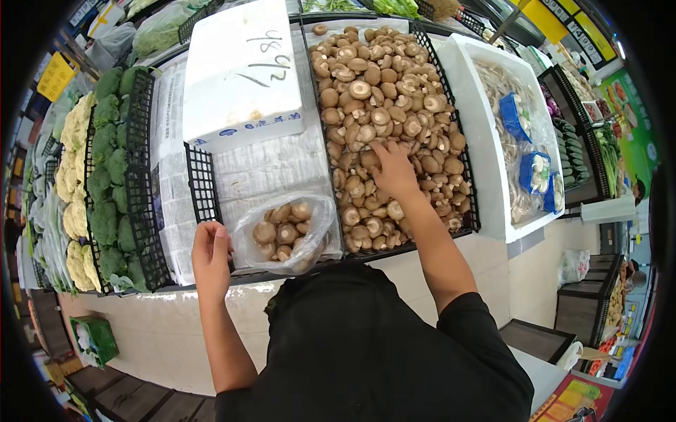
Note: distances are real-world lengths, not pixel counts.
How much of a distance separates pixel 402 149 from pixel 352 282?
12.12 inches

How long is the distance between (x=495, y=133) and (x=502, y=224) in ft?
0.75

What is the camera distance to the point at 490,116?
0.40 m

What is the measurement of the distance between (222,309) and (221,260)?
85 millimetres

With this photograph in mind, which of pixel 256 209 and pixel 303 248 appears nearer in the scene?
pixel 256 209

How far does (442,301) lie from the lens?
12.78 inches

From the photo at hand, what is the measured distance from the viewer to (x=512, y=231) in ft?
1.40

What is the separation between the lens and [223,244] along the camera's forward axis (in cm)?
28.1

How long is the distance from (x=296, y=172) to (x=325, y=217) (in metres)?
0.21

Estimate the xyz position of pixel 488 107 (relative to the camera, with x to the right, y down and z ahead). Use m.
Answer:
(0.387, -0.277, 0.394)

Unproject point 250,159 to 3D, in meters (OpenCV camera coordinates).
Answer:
(-0.228, -0.154, 0.538)

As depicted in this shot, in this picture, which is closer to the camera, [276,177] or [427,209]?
[427,209]

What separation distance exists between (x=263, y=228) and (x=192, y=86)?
372 mm

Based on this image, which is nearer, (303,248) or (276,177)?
(303,248)

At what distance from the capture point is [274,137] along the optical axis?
0.53m

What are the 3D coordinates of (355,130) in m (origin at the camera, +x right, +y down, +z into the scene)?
(0.047, -0.195, 0.458)

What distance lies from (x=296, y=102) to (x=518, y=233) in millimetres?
636

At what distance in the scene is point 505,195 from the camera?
1.367 ft

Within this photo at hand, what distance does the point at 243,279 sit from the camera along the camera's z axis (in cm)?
50.0

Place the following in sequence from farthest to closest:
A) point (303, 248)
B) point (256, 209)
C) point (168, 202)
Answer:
1. point (168, 202)
2. point (303, 248)
3. point (256, 209)

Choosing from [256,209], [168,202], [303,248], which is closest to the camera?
[256,209]

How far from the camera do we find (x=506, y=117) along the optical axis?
0.40 metres

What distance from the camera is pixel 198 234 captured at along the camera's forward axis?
282mm
